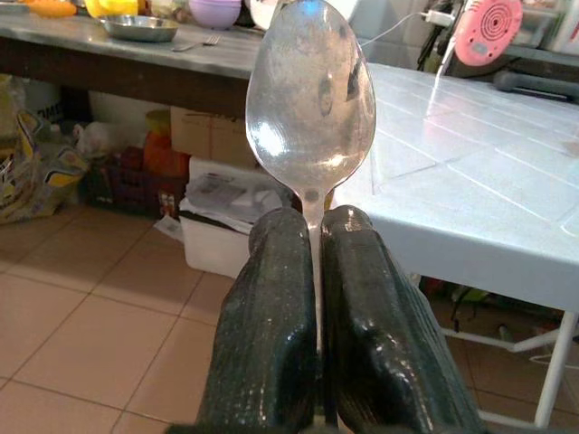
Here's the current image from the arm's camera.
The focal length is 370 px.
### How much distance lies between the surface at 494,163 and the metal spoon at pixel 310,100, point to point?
about 33.4 cm

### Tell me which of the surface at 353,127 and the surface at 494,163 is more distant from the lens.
the surface at 494,163

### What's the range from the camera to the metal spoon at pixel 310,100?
about 11.6 cm

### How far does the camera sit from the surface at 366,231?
about 8.1 cm

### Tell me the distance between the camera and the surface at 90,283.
about 111.7 cm

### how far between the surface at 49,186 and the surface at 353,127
about 140.9 cm

